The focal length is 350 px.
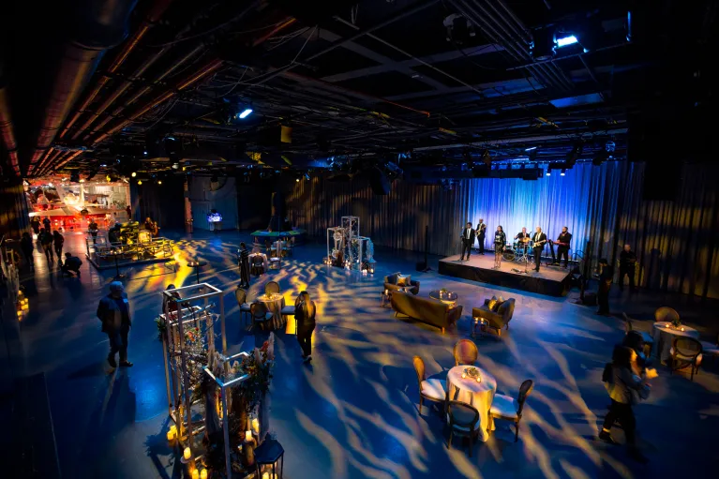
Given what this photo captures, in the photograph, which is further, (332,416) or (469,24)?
(332,416)

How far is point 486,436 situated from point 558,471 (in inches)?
31.0

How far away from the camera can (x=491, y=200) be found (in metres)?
15.0

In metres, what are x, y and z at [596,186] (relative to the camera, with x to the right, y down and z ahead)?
(8.33, -1.88, 12.31)

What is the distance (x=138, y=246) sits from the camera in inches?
559

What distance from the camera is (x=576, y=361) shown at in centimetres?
626

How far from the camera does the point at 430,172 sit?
12219 mm

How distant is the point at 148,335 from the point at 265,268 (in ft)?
18.0

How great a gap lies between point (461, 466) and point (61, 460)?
14.6 ft

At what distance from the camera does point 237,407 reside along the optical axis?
3773 mm

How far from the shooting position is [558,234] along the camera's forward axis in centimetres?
1340

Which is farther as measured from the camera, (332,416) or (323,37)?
(332,416)

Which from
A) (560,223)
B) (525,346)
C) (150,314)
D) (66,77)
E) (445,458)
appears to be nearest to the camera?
(66,77)

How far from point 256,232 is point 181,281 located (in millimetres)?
7327

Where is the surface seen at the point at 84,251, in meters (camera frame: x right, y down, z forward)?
(-12.75, 0.57, 16.27)

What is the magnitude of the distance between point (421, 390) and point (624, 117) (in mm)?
5832

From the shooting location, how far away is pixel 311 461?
3953 mm

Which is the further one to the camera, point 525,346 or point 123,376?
point 525,346

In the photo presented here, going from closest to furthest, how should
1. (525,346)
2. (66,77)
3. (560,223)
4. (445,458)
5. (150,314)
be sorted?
(66,77), (445,458), (525,346), (150,314), (560,223)

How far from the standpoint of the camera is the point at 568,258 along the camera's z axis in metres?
13.1

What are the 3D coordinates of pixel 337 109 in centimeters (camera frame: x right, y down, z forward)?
(-40, -233, 627)

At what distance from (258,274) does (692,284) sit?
13385mm

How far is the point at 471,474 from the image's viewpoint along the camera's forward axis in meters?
3.78
